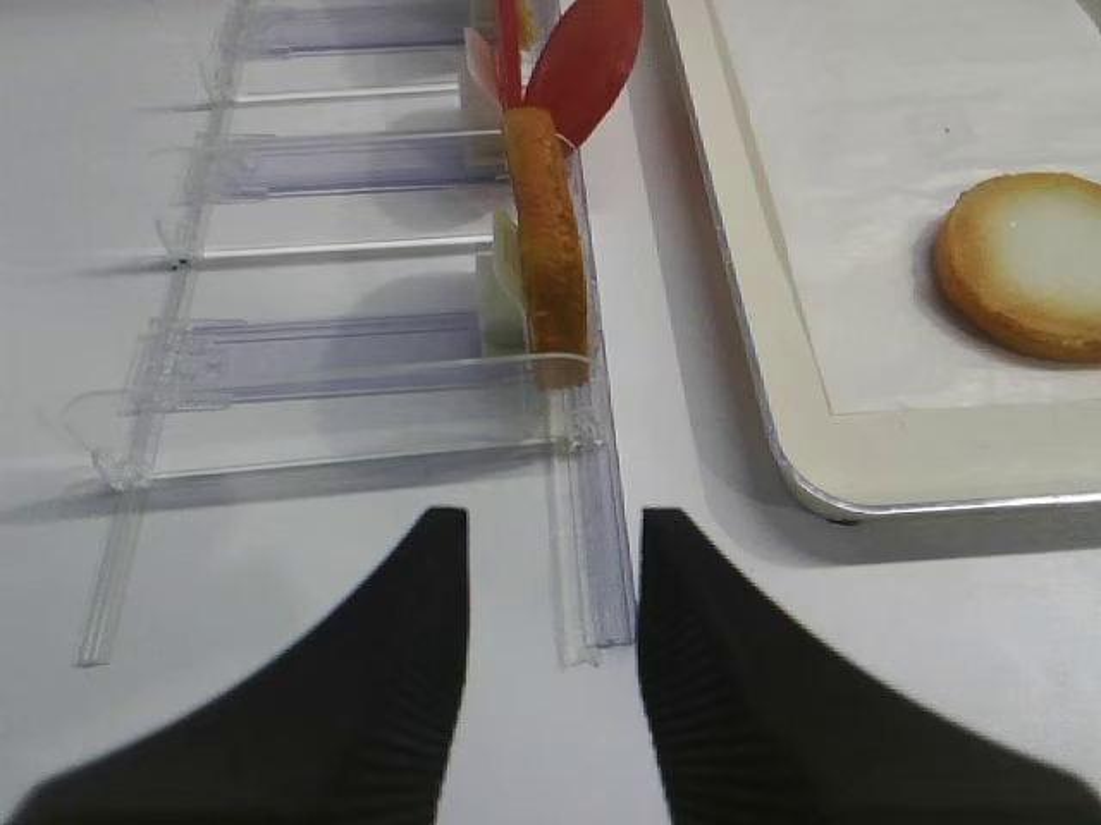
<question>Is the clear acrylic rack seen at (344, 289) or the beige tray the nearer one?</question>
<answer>beige tray</answer>
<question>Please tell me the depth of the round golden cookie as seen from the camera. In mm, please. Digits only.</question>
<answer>344</answer>
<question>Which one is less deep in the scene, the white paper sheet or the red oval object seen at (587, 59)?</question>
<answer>red oval object</answer>
